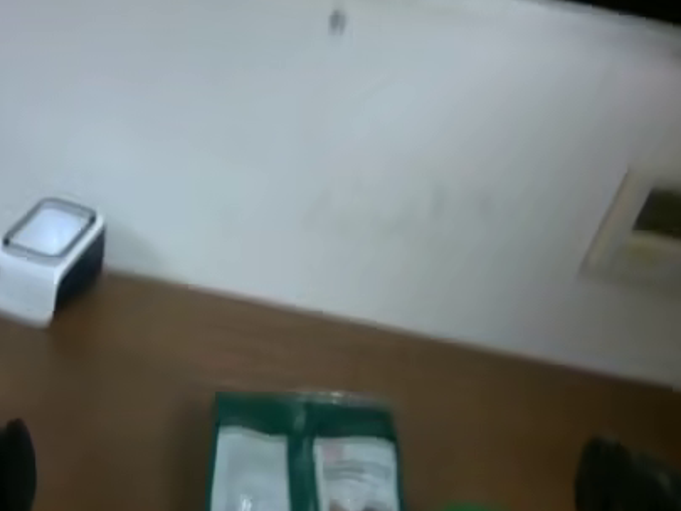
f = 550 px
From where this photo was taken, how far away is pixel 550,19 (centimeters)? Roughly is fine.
55
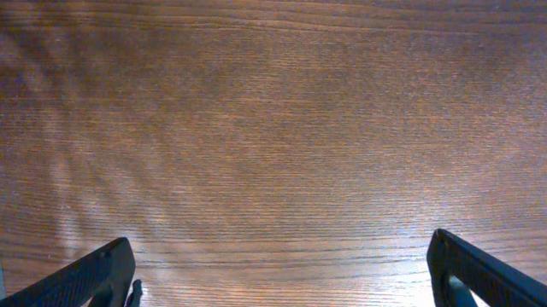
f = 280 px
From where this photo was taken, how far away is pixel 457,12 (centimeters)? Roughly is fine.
18
